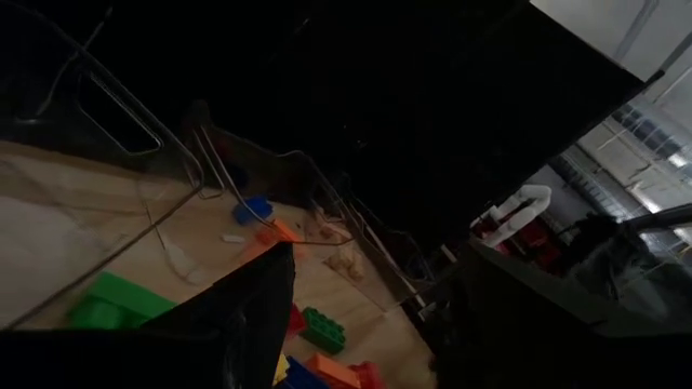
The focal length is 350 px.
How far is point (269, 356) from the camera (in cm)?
8.2
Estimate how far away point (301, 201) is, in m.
0.684
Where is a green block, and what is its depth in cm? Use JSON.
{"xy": [322, 333], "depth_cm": 42.3}
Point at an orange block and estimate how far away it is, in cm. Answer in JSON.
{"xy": [318, 366], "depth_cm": 36.6}
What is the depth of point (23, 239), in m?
0.250
